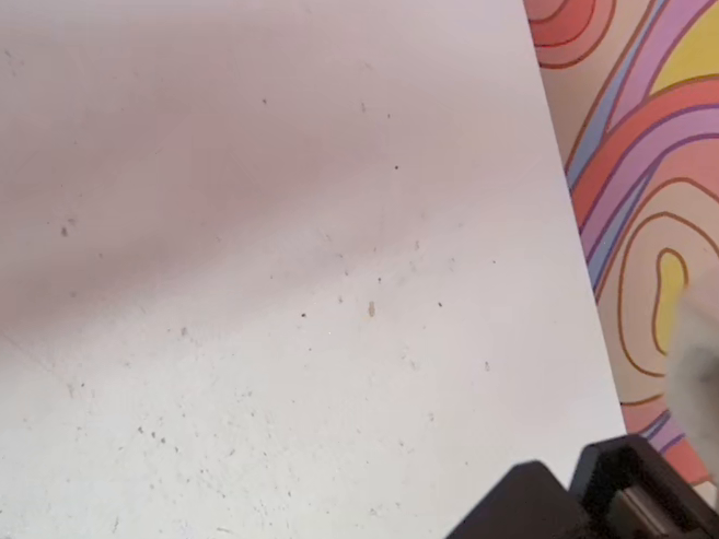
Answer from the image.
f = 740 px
The z-distance from the camera to the point at (199, 288) is 12.3 in.
The z-distance from the camera to the point at (612, 395) is 26.1 in.
The z-distance from the camera to the point at (123, 312) is 11.1 in.
The z-distance from the camera to the point at (382, 437) is 15.7 in.
The z-distance from the camera to the point at (472, 262) is 19.8 in.
